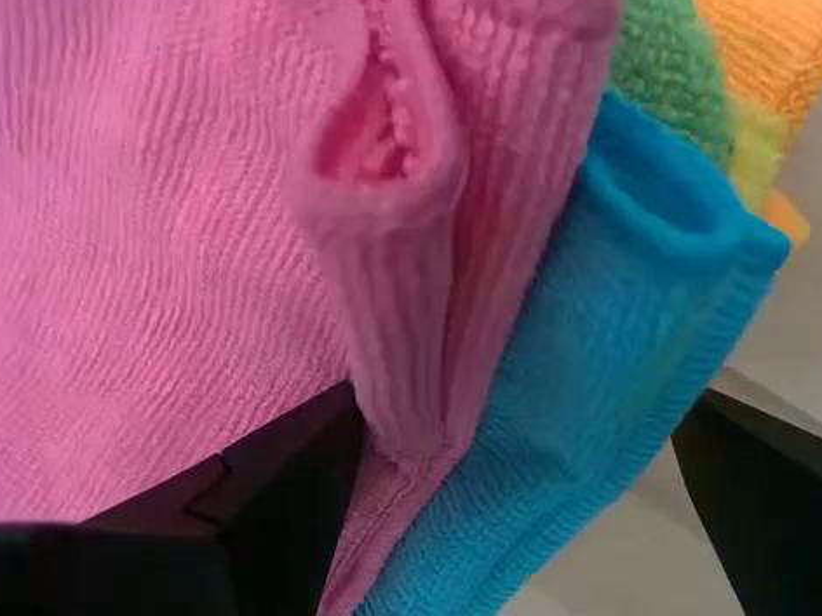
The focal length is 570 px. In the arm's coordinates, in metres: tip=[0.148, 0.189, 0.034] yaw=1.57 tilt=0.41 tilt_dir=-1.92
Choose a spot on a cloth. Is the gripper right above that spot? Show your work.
Cloth: pixel (662, 260)
Where the gripper would land: (527, 401)
Gap right in the image ~ 0.024 m
Gap up in the image ~ 0.032 m
Image right, in the arm's axes = (cos(yaw), sin(yaw)) = (cos(1.57), sin(1.57)) = (0.001, 1.000)
Image up, in the arm's axes = (-sin(yaw), cos(yaw)) = (-1.000, 0.001)
Move = gap right * image right + gap up * image up = 0.024 * (0.001, 1.000) + 0.032 * (-1.000, 0.001) = (-0.032, 0.024) m
Target = tip + move = (0.148, 0.189) + (-0.032, 0.024) = (0.116, 0.213) m
Length of the move = sqrt((-0.032)**2 + 0.024**2) = 0.040 m
Lined up (within 0.02 m)? 0.040 >= 0.02, so no
